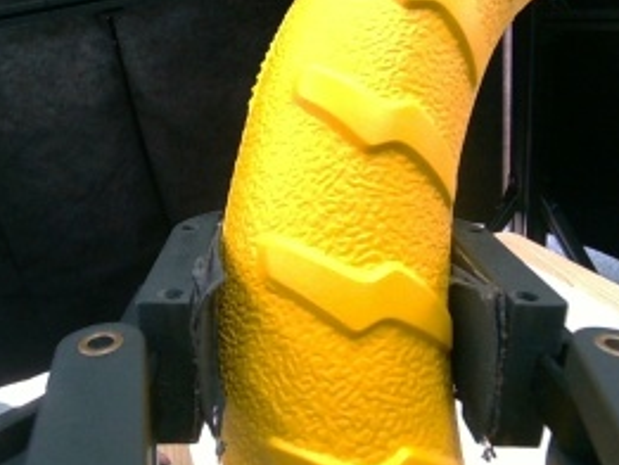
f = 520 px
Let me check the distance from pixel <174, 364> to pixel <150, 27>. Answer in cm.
About 121.3 cm.
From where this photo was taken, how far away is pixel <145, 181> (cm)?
About 126.3 cm.
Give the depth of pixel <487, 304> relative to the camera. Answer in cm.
About 7.6 cm.
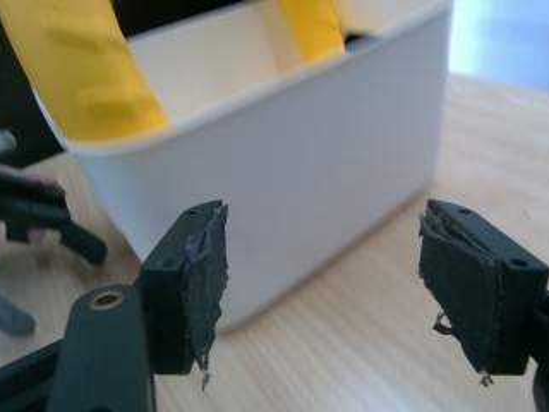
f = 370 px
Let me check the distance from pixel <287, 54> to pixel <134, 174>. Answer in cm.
About 24.7 cm.
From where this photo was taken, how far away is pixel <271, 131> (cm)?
About 19.2 cm.
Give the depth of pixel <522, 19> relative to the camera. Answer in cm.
About 137.5 cm.
